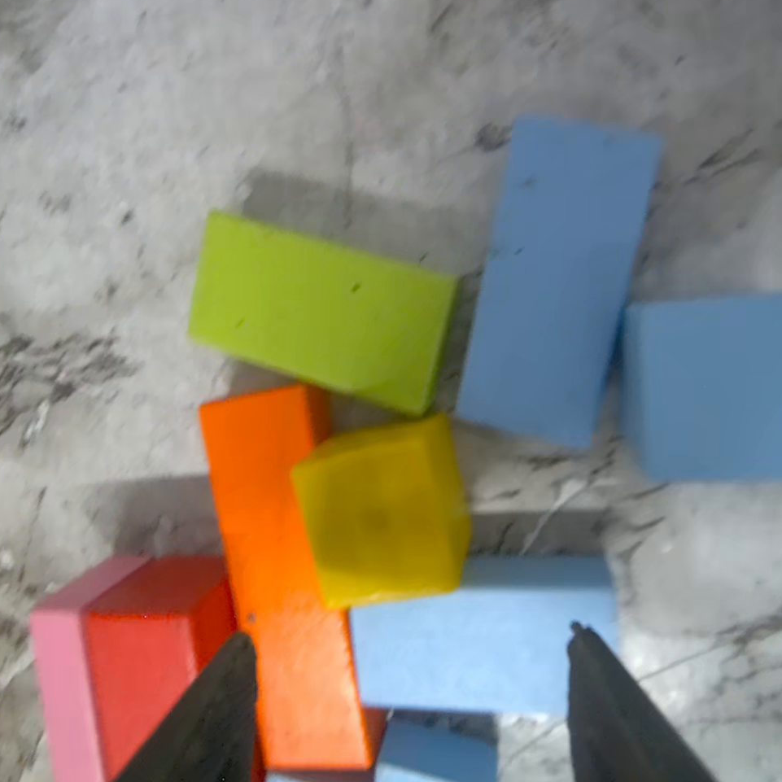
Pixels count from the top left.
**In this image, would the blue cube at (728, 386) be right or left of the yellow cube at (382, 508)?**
Right

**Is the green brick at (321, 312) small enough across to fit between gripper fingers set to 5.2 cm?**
Yes

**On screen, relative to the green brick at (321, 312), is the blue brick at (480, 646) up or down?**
Down

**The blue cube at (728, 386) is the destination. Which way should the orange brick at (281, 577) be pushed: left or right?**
Right

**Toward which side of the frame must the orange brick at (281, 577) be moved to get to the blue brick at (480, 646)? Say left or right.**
Right

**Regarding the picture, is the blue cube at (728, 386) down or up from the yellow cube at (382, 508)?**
Up

